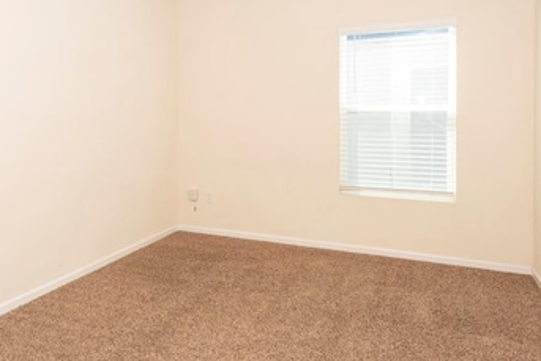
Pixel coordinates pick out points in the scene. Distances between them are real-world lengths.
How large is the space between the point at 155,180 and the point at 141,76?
98 centimetres

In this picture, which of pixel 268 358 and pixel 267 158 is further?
pixel 267 158

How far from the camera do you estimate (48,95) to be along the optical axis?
3024 mm

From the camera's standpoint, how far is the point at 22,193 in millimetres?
2881

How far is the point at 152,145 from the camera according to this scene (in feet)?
14.3

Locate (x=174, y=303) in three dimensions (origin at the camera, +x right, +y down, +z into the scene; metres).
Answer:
(-0.62, 0.77, 3.11)

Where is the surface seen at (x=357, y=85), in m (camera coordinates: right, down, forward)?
(0.73, -0.83, 4.32)

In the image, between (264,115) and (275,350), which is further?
(264,115)

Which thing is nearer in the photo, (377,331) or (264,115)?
(377,331)

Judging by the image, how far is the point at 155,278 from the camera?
3.54 meters

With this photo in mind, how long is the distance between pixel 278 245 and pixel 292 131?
3.42ft

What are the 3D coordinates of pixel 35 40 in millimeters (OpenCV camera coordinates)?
(-1502, -896, 2871)

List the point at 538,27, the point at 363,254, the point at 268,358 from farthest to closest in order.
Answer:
the point at 363,254 > the point at 538,27 > the point at 268,358

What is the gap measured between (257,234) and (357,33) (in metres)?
2.03

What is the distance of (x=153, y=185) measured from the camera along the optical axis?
174 inches

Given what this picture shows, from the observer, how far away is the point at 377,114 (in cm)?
430

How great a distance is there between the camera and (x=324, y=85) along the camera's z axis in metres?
4.33

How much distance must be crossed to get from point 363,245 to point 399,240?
30 centimetres

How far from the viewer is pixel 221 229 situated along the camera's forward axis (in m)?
4.81

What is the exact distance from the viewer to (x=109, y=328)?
2696 millimetres

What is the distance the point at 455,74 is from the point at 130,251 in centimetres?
301

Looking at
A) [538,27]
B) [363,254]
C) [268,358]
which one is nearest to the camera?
[268,358]

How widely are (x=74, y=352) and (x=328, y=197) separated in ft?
8.60
